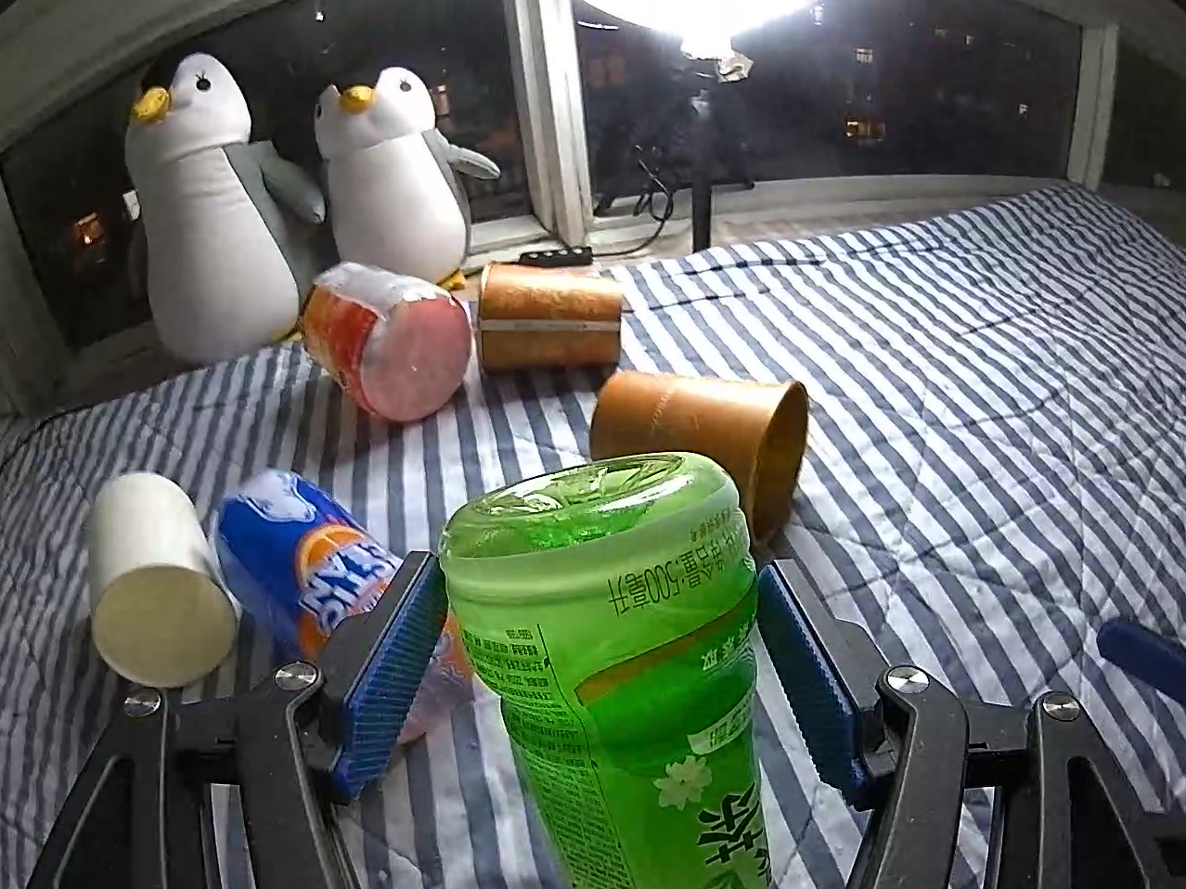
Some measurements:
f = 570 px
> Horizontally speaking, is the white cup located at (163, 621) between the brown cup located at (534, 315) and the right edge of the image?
no
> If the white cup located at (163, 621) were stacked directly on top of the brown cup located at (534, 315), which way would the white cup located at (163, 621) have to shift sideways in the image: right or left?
right
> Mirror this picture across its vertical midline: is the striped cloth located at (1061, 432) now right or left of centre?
left
